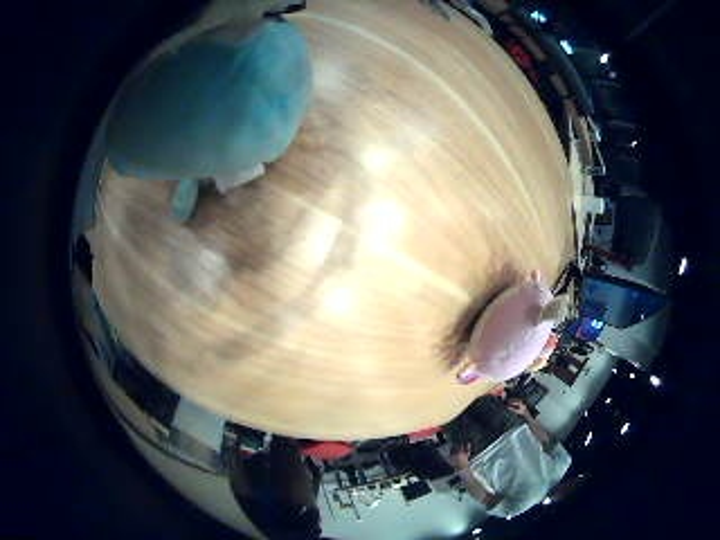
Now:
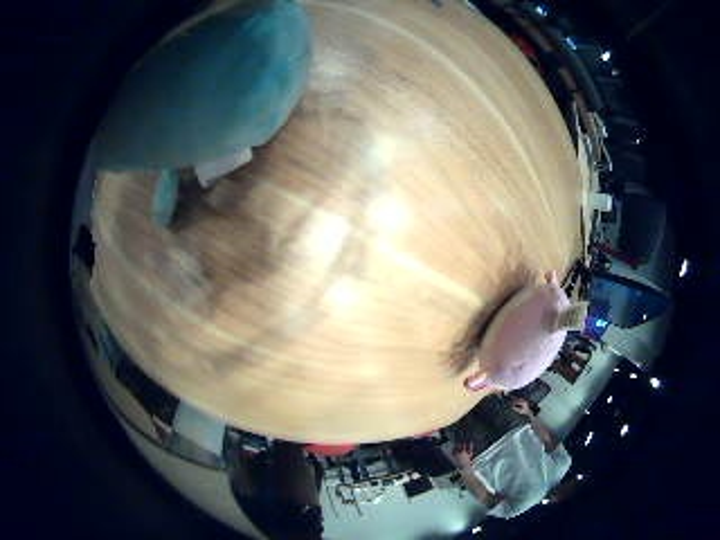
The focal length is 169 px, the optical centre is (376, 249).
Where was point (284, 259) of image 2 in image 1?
[287, 251]
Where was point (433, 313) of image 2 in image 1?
[422, 306]
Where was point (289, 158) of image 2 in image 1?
[293, 166]
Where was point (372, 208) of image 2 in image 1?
[365, 209]
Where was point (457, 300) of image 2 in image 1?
[446, 295]
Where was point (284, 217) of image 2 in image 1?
[289, 216]
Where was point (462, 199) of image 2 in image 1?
[447, 201]
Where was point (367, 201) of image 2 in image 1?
[361, 203]
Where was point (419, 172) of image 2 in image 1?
[407, 178]
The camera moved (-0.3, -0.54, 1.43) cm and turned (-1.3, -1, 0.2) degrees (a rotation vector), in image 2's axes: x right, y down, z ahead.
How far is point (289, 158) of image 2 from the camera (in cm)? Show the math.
In image 1: (293, 166)
Lens distortion: too large to triangulate
Estimated depth: about 7.7 cm
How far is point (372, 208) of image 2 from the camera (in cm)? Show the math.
In image 1: (365, 209)
Lens distortion: small
With the camera's turn undone = (365, 209) rotated by (1.3, 1, -0.2) degrees = (368, 205)
Parallax in x = 368 - 372 = -4 px, too small to triangulate
Estimated depth: about 9.8 cm
